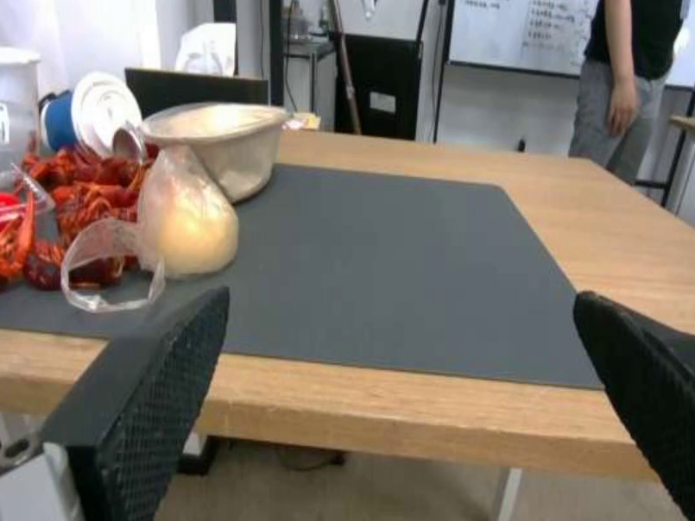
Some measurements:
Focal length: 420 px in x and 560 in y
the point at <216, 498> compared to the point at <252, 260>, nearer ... The point at <252, 260>
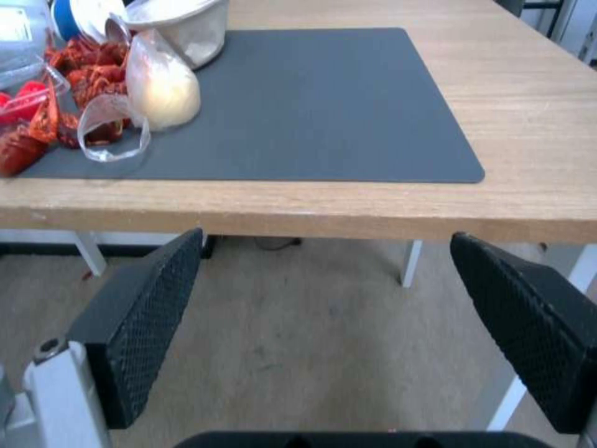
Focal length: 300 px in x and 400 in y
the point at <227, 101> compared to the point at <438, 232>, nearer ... The point at <438, 232>
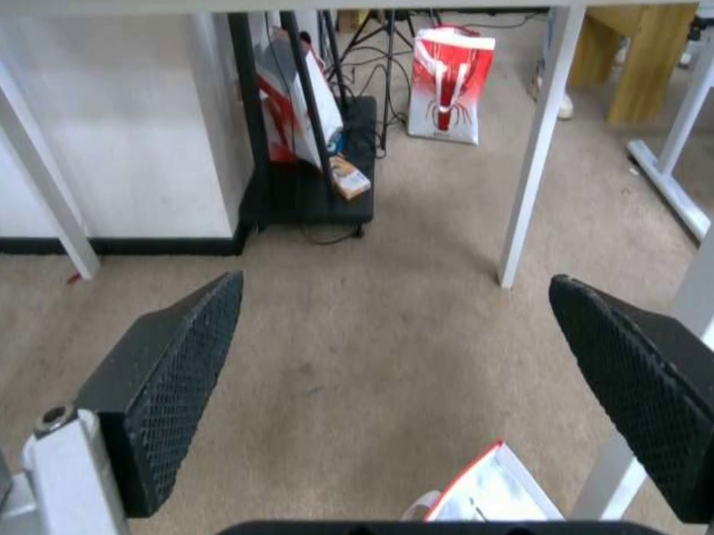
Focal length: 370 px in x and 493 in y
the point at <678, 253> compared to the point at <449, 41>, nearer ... The point at <678, 253>
